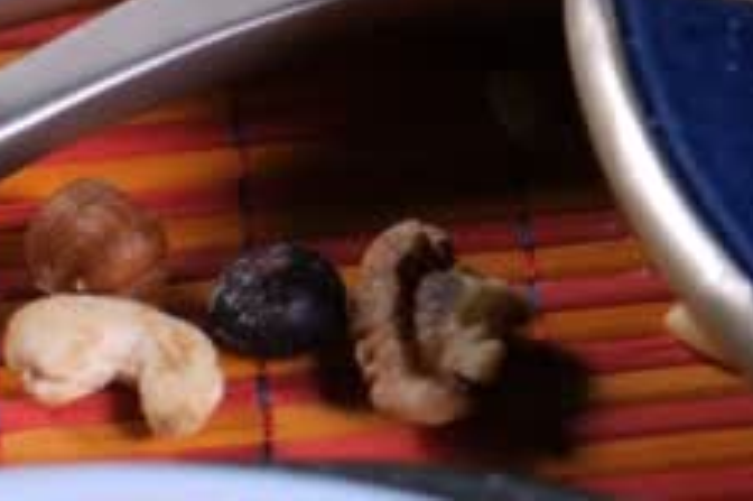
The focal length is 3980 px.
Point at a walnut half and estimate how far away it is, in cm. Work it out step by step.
Pixel: (428, 327)
Edge pixels: (411, 223), (445, 421)
Apparent span = √((445 - 411)² + (421 - 223)²) = 201 px
True span ≈ 2.6 cm
Distance from the camera = focal length × true span / apparent span = 3980 × 2.6 / 201 = 51.5 cm
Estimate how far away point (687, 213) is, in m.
0.447
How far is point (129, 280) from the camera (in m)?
0.525
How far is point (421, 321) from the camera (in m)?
0.514
